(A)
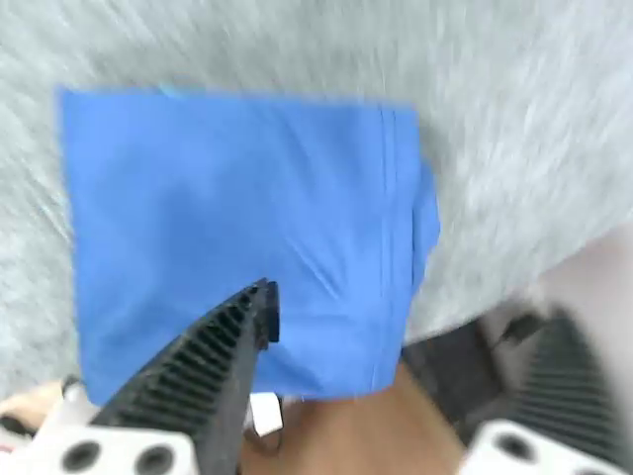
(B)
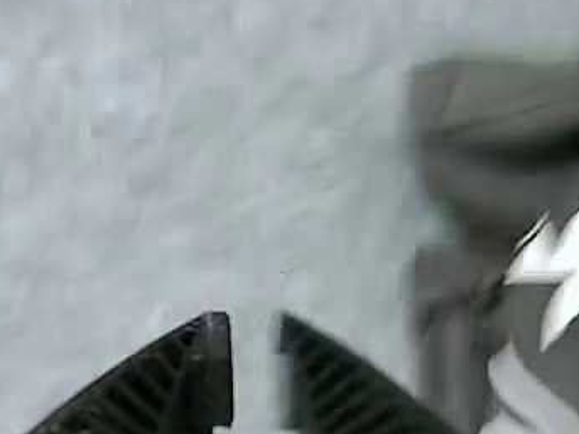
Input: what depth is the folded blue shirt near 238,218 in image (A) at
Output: ~247 mm
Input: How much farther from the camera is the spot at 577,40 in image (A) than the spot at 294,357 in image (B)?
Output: 129 mm
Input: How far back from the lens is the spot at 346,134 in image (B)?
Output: ~232 mm
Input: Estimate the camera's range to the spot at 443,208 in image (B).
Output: ~234 mm
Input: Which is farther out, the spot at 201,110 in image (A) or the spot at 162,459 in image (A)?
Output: The spot at 201,110 in image (A)
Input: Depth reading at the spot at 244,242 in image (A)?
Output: ~251 mm
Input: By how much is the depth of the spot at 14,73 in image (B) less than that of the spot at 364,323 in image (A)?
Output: 40 mm
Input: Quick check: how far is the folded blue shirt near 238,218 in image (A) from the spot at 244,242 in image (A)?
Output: ~15 mm
